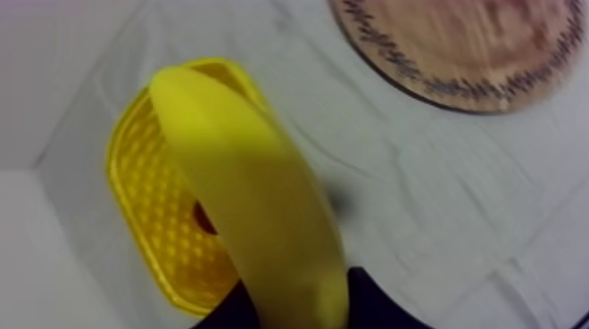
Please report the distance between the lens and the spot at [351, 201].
about 380 millimetres

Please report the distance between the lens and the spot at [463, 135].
about 335 millimetres

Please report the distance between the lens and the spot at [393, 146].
about 360 millimetres

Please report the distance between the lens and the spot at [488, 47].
about 313 millimetres

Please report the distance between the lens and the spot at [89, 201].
about 494 millimetres

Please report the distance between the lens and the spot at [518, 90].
about 306 millimetres

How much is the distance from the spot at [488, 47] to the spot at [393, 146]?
about 156 millimetres

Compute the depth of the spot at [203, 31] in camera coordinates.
about 414 millimetres

